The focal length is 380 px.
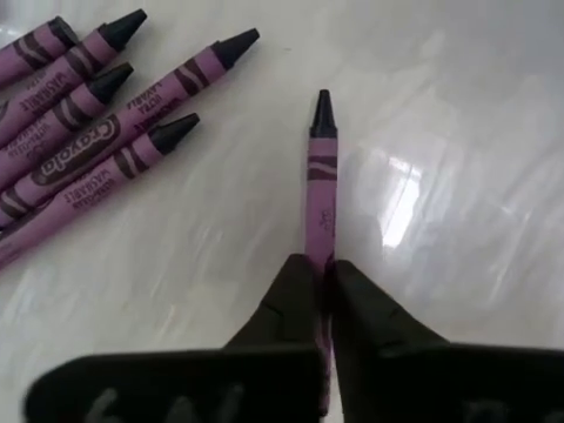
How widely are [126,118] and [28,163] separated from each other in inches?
1.31

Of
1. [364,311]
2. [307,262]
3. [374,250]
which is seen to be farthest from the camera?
[374,250]

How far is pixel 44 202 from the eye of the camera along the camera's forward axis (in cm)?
11.4

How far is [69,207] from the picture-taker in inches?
4.37

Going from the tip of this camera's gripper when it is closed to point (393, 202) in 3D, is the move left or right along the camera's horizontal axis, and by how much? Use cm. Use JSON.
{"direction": "right", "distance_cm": 2.7}

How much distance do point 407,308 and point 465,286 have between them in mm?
22

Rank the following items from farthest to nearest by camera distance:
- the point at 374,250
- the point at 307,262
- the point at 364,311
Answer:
the point at 374,250, the point at 307,262, the point at 364,311

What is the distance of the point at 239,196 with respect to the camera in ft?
0.41

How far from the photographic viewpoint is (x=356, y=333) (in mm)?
70

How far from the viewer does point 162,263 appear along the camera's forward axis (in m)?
0.12

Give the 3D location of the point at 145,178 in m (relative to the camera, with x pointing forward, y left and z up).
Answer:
(0.122, 0.044, 0.011)

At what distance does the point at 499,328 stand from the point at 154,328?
0.12 metres

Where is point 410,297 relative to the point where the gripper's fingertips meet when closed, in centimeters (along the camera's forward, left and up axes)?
(2.2, -3.4, -1.1)

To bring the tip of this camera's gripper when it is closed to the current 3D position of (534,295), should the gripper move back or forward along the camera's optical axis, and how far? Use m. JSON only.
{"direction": "forward", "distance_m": 0.025}

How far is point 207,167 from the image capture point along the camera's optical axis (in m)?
0.12

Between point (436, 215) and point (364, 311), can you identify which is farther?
point (436, 215)

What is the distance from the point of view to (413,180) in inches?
5.08

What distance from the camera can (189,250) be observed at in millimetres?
125

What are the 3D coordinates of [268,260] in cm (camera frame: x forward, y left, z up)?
(12.5, 0.4, -1.6)

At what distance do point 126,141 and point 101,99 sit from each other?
1.3 centimetres

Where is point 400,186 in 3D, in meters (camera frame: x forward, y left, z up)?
(0.129, -0.040, 0.009)

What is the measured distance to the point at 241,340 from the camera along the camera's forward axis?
6.2 cm

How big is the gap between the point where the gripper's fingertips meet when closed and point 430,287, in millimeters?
47

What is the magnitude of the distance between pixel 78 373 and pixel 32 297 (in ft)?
0.35
